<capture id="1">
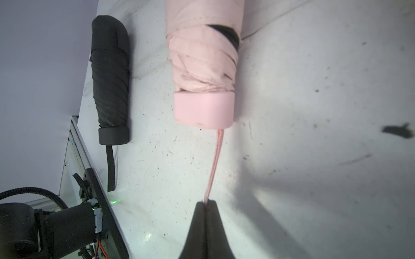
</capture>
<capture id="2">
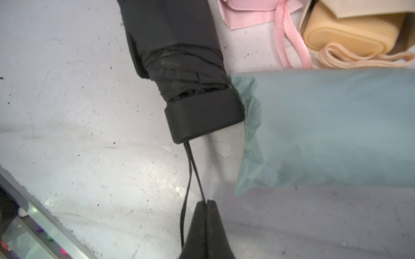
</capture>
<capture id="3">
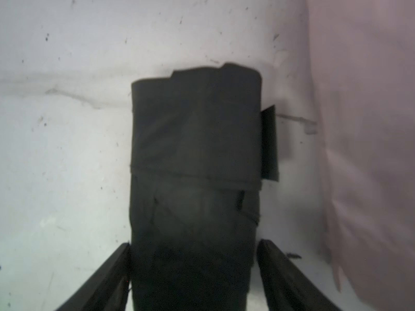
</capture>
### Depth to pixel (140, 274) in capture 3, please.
0.08m

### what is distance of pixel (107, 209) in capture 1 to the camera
0.25m

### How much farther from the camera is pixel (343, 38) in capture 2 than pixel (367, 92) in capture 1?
0.03m

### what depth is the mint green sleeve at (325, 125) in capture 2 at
0.08m

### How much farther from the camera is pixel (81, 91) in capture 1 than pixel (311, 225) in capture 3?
0.32m

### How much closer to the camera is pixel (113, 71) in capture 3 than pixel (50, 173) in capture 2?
0.02m

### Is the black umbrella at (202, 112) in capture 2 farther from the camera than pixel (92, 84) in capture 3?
No

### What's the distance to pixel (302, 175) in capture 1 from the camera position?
0.09m

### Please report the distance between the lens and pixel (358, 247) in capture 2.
0.10m

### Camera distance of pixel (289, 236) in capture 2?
0.11m

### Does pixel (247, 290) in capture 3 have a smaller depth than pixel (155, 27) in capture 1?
Yes

